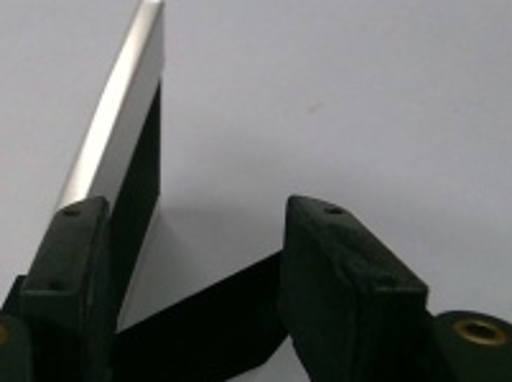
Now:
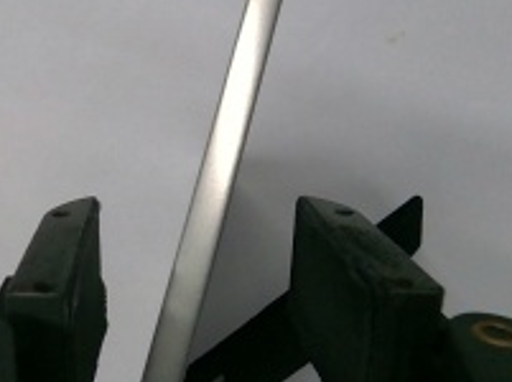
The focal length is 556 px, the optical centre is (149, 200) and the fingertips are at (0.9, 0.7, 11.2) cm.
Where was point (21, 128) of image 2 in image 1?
out of view
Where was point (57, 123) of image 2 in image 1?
[22, 171]
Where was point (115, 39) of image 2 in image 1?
[77, 101]
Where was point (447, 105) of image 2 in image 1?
[358, 166]
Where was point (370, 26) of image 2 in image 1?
[293, 97]
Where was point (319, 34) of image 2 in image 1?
[250, 102]
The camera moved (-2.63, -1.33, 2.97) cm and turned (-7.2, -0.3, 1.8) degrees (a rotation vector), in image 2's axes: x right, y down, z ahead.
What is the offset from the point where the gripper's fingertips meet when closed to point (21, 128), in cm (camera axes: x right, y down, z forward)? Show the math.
Same point in image 1: out of view, so can't triangulate
Depth ≈ 29.0 cm
Right of the camera = (x − centre x) × depth ÷ focal length = (21 − 149) × 29.0 ÷ 556 = -6.7 cm
Down from the camera = (y − centre y) × depth ÷ focal length = (128 − 200) × 29.0 ÷ 556 = -3.8 cm
From the fingertips = (right, down, depth) − fingertips = (-6.7, -3.8, 29.0) − (0.9, 0.7, 11.2) = (-7.6, -4.5, 17.8) cm
Would closing now pinch that exact spot? no
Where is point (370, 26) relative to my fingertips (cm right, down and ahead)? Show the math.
Same point in image 1: (293, 97)
Lens distortion: small
Without the rotation = (293, 97) rotated by (7.2, 0.3, -1.8) degrees = (296, 18)
Parallax in x = 296 − 370 = -74 px
Pixels from centre = 296 − 149 = 147 px
Depth = (focal length × move right − pixels from centre × move ahead) ÷ parallax = (556 × (-2.63) − 147 × 2.97) ÷ (-74) = (-1462.28 − 436.59) ÷ (-74) = -1898.87 ÷ (-74) = 25.7 cm
Right of the camera = (x − centre x) × depth ÷ focal length = (370 − 149) × 25.7 ÷ 556 = 10.2 cm
Down from the camera = (y − centre y) × depth ÷ focal length = (26 − 200) × 25.7 ÷ 556 = -8.0 cm
From the fingertips = (right, down, depth) − fingertips = (10.2, -8.0, 25.7) − (0.9, 0.7, 11.2) = (9.3, -8.7, 14.5) cm
Would closing now pinch that exact spot? no
